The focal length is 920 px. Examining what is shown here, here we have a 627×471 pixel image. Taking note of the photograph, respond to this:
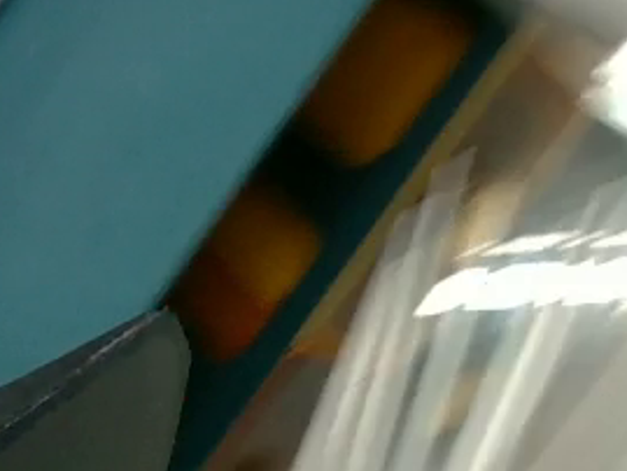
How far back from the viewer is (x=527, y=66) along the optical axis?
0.365m

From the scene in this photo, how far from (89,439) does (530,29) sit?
0.283 m

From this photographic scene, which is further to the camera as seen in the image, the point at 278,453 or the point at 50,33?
the point at 50,33

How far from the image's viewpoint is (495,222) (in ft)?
1.339

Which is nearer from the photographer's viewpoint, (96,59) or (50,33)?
(96,59)

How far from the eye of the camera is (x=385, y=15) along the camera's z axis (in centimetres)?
36.6

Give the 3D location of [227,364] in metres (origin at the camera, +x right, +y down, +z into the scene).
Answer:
(-0.034, 0.053, 0.389)

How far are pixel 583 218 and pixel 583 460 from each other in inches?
4.79

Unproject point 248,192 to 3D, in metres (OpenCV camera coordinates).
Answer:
(-0.027, -0.019, 0.400)

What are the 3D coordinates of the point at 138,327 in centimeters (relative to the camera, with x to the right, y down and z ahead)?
(-2.5, 1.3, 14.1)

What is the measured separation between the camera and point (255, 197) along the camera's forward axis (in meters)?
0.399

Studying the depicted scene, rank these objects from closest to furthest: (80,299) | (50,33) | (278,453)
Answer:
1. (80,299)
2. (278,453)
3. (50,33)

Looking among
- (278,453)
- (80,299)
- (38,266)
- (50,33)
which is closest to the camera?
(80,299)

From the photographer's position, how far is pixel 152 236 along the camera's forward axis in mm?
343

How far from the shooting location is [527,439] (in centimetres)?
47.3

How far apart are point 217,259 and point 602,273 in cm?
20.7

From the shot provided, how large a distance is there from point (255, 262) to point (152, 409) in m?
0.248

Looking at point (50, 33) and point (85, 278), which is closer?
point (85, 278)

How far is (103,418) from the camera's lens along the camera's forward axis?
0.405ft

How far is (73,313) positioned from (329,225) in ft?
0.338

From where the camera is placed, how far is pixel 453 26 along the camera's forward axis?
0.368 metres

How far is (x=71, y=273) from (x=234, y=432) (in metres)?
0.090

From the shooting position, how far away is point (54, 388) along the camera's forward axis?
0.373 ft
